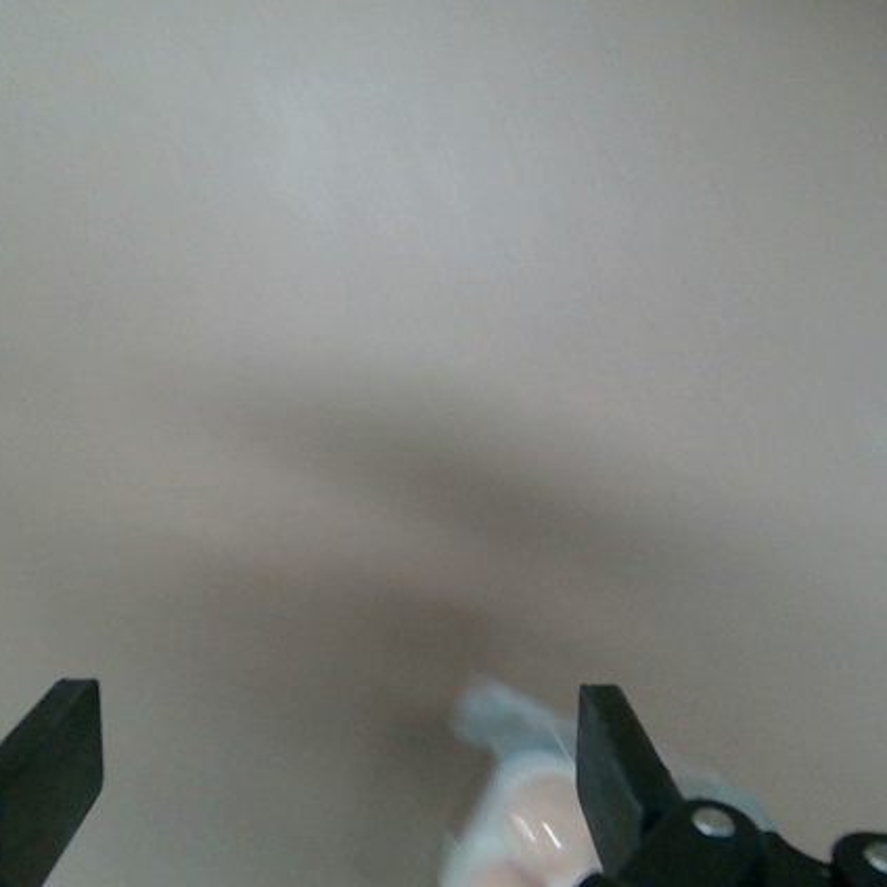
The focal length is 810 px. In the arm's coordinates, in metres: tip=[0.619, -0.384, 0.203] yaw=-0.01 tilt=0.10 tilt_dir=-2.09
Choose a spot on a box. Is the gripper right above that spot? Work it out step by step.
Box: at (524, 825)
Going straight down, the gripper lands at: (394, 445)
Offset right in the image ≈ 0.055 m
Offset up in the image ≈ -0.154 m
Image right, in the arm's axes = (cos(yaw), sin(yaw)) = (cos(-0.01), sin(-0.01)) = (1.000, -0.010)
Image up, in the arm's axes = (-sin(yaw), cos(yaw)) = (0.010, 1.000)
Move = offset right × image right + offset up × image up = 0.055 × (1.000, -0.010) + (-0.154) × (0.010, 1.000) = (0.053, -0.155) m
Goal = tip + move = (0.619, -0.384) + (0.053, -0.155) = (0.672, -0.539) m
Distance to move = √(0.053² + (-0.155)²) = 0.164 m
Lined up (within 0.02 m)? 0.164 ≥ 0.02, so no
